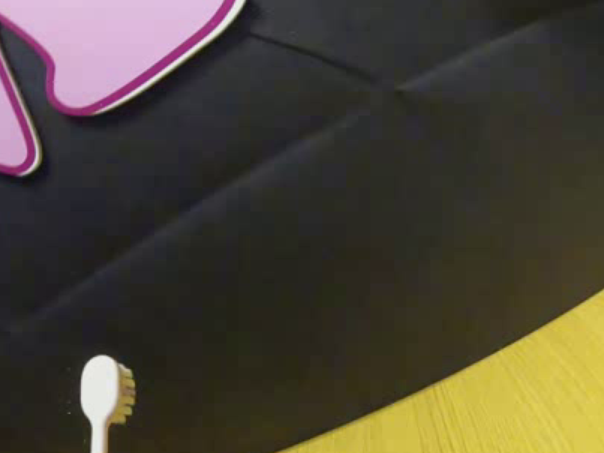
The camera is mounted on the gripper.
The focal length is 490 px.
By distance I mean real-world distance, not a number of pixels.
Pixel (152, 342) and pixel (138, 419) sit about 93 mm from each other.
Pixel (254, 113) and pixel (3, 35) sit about 189 mm from each other.
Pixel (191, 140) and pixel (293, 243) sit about 105 mm from each other.
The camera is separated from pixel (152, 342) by 353 mm.
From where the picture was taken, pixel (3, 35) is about 284 mm away.
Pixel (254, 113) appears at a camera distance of 321 mm.
